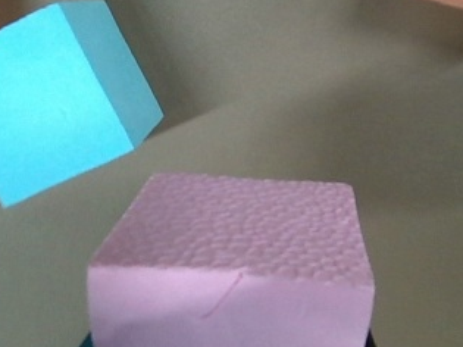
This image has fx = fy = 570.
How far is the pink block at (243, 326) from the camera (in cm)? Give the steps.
Actual size ≈ 6.0 cm
Edge pixels: (91, 326), (368, 326)
Apparent size = 368 − 91 = 277 px
Depth = focal length × actual size / apparent size = 570 × 6.0 / 277 = 12.3 cm
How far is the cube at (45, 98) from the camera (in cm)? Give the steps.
Actual size ≈ 6.0 cm
Edge pixels: (9, 25), (82, 171)
Apparent size = √((82 − 9)² + (171 − 25)²) = 163 px
Depth = focal length × actual size / apparent size = 570 × 6.0 / 163 = 21.0 cm
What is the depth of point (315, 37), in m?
0.266
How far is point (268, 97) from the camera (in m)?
0.273
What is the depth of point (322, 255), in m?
0.130
